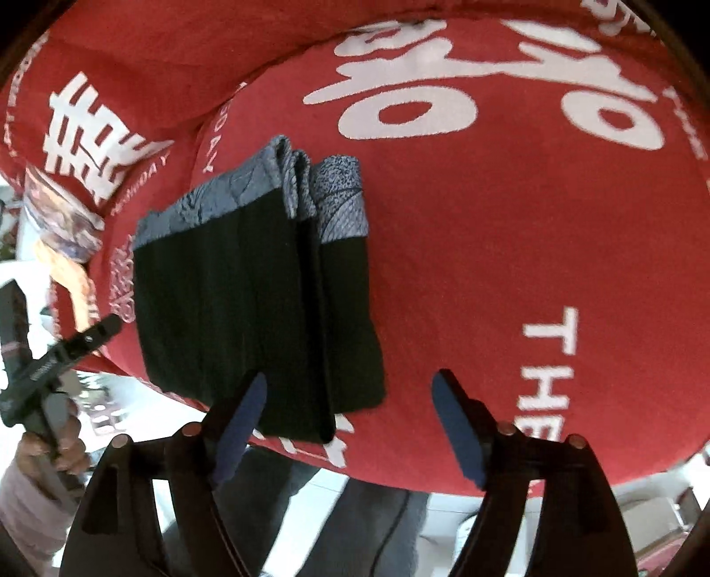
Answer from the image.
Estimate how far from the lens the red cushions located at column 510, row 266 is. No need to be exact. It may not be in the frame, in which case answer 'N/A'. Somewhere near 156mm.
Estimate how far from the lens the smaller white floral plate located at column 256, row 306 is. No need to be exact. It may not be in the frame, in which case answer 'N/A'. N/A
